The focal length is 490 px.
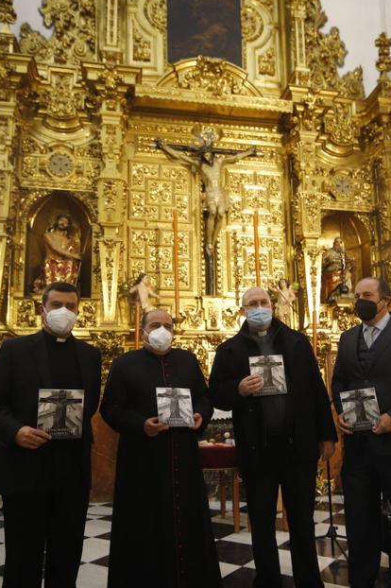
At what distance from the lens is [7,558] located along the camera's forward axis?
1.98 metres

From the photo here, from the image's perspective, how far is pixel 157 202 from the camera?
7622 millimetres

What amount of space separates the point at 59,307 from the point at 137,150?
5915 millimetres

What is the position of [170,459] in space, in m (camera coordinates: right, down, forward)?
(-0.12, 0.82, 2.36)

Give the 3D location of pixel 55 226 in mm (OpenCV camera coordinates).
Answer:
(-2042, -965, 7294)

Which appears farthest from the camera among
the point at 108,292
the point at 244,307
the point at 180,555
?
the point at 108,292

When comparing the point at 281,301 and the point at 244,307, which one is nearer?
the point at 244,307

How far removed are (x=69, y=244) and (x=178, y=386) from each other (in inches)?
203

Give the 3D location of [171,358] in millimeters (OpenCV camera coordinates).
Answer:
(-129, 352, 2624)

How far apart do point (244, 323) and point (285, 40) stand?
737cm

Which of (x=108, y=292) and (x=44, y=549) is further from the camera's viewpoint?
(x=108, y=292)

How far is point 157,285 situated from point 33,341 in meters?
5.02

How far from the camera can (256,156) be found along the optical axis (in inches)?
318

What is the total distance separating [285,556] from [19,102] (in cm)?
664

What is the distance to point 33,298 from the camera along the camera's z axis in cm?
678

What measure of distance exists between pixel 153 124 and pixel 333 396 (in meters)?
6.17

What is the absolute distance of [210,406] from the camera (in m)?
2.59

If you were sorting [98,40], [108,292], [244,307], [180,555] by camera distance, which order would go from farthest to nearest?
[98,40] > [108,292] > [244,307] > [180,555]

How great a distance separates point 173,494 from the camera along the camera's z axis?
2.32 m

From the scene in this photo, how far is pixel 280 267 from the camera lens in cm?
770

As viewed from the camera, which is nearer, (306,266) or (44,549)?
(44,549)

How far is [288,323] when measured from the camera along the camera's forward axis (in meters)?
7.04

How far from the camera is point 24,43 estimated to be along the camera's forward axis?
7.73 metres
